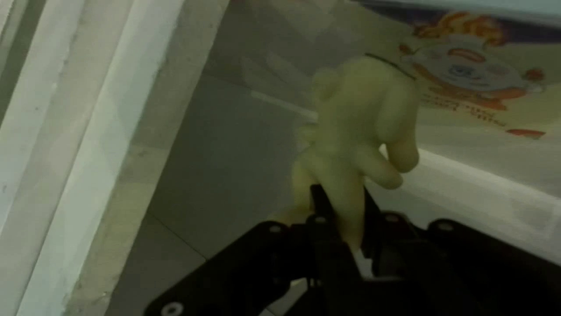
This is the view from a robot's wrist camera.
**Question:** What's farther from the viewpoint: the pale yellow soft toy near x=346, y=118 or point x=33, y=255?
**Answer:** Comparing the pale yellow soft toy near x=346, y=118 with point x=33, y=255, the object at greater depth is point x=33, y=255.

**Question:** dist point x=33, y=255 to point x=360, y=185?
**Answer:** The real-world distance between point x=33, y=255 and point x=360, y=185 is approximately 202 millimeters.

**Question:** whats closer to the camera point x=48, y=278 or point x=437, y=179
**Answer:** Looking at point x=48, y=278 and point x=437, y=179, what sits nearer the lens is point x=48, y=278.

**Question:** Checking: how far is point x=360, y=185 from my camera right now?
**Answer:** From the look of it, point x=360, y=185 is 142 millimeters from the camera.

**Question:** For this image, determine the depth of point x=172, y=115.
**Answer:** The distance from the camera to point x=172, y=115 is 186 millimeters.

